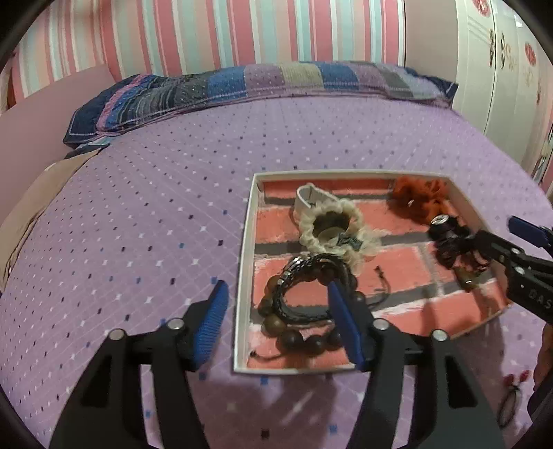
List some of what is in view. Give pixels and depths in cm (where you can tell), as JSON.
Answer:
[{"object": "striped pillow", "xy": [242, 86], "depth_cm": 73.7}, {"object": "dark cord-and-wooden-bead bracelets", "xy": [304, 296]}, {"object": "white cuff", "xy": [311, 197]}, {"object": "cream scrunchie", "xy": [331, 228], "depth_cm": 22.4}, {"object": "amber pendant", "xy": [465, 278]}, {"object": "white-rimmed tray", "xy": [245, 241], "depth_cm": 20.6}]

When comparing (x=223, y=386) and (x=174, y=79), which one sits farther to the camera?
(x=174, y=79)

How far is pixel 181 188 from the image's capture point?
13.49 inches

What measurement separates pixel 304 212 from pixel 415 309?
0.504 ft

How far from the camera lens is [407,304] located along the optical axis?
0.175 m

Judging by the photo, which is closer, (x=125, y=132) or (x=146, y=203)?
(x=146, y=203)

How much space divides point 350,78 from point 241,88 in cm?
47.8

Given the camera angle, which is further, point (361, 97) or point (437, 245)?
point (361, 97)

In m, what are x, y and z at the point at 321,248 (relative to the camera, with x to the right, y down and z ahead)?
(0.042, 0.020, 0.196)

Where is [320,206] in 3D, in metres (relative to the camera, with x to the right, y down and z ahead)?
(0.043, -0.020, 0.204)

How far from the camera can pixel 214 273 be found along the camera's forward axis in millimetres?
220

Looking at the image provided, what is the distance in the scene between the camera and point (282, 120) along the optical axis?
53.8 centimetres

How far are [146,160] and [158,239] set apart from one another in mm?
329

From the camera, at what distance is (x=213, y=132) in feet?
1.725

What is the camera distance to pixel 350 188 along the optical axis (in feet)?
0.970

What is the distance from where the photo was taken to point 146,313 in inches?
7.34

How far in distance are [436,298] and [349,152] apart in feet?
1.003

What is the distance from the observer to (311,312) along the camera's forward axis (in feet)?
0.599
